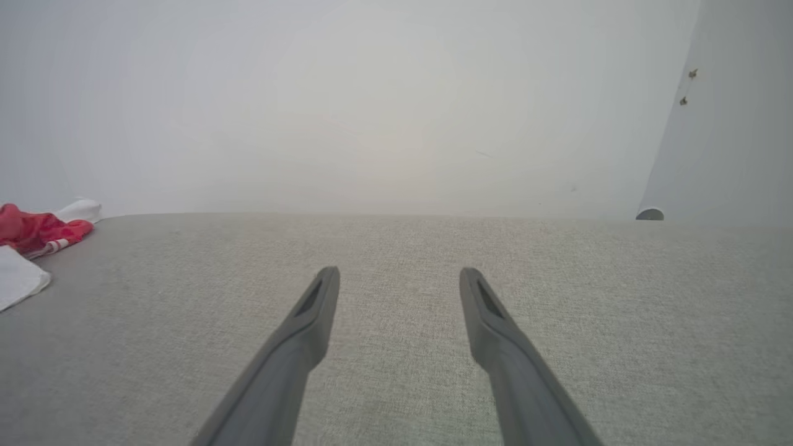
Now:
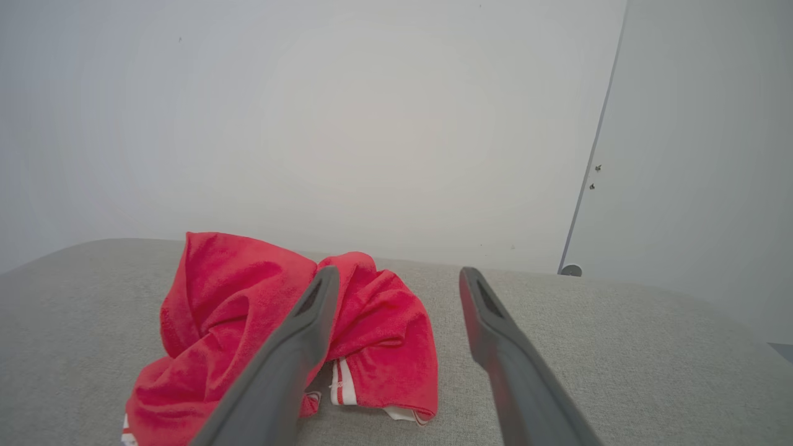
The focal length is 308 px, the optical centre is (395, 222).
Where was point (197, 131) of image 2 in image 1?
[182, 84]
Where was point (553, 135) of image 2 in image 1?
[635, 27]
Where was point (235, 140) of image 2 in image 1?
[224, 90]
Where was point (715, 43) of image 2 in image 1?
out of view
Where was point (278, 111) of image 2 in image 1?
[266, 44]
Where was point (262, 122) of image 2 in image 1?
[250, 62]
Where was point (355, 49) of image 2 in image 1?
out of view
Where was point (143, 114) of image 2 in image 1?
[124, 74]
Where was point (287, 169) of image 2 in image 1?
[288, 118]
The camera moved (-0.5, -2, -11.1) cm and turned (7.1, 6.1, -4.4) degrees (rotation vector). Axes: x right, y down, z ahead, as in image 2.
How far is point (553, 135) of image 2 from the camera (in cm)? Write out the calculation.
In image 1: (635, 27)
Lens distortion: too large to triangulate
Depth by eye ≈ 53.3 cm
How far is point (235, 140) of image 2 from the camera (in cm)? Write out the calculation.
In image 1: (224, 90)
Lens distortion: small
Without the rotation = (224, 90) rotated by (-7.1, -6.1, 4.4) degrees = (198, 112)
Shift in x = 198 − 235 = -37 px
Pixels from centre = 198 − 395 = -197 px
Depth = (focal length × move right − pixels from centre × move ahead) ÷ shift = (308 × (-0.5) − (-197) × (-11.1)) ÷ (-37) = (-154 − 2186.7) ÷ (-37) = -2340.7 ÷ (-37) = 63.3 cm
